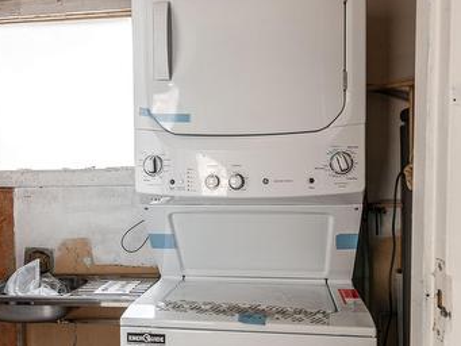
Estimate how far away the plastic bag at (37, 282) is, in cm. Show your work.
Edge pixels: (3, 288), (64, 288)
Real span ≈ 27.4 cm
Span in pixels = 64 - 3 = 61 px
Focal length ≈ 450 px
Depth = focal length × real span / span in pixels = 450 × 27.4 / 61 = 202.1 cm
